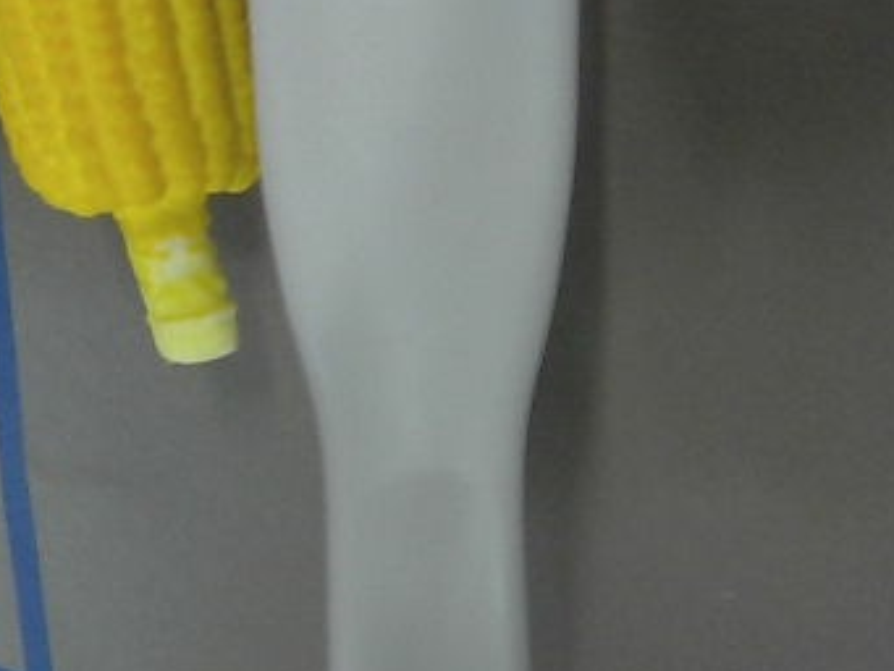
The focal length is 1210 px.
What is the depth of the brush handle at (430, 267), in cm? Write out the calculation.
Actual span ≈ 2.8 cm
Edges: (279, 267), (559, 267)
Span in the image = 559 − 279 = 280 px
Distance = focal length × actual span / span in the image = 1210 × 2.8 / 280 = 12.1 cm
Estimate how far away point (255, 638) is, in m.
0.276
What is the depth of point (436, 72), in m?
0.113
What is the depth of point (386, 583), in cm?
11.8
